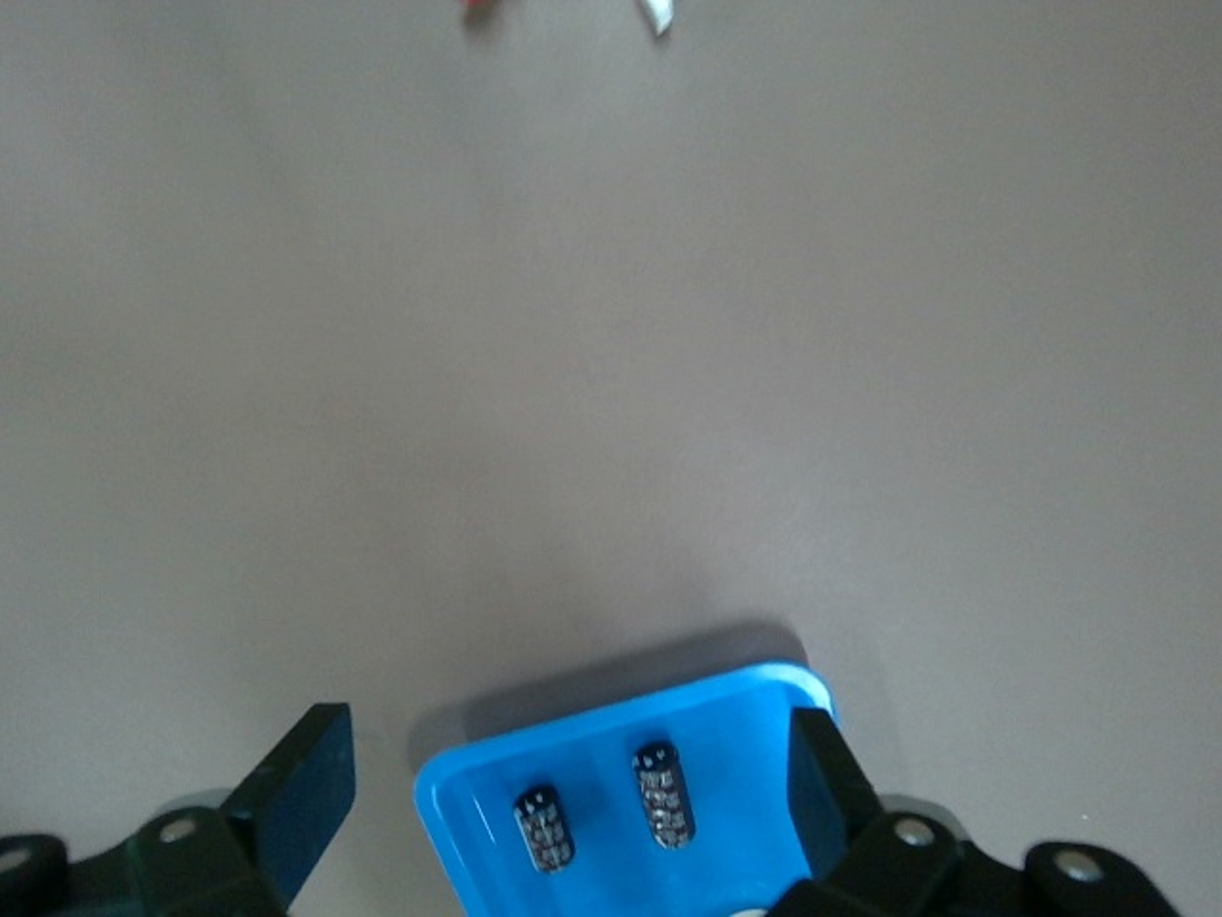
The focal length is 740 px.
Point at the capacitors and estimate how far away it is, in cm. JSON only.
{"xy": [543, 826], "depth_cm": 46.1}
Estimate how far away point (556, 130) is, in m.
0.376
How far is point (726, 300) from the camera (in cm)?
40.2
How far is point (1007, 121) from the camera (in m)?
0.380
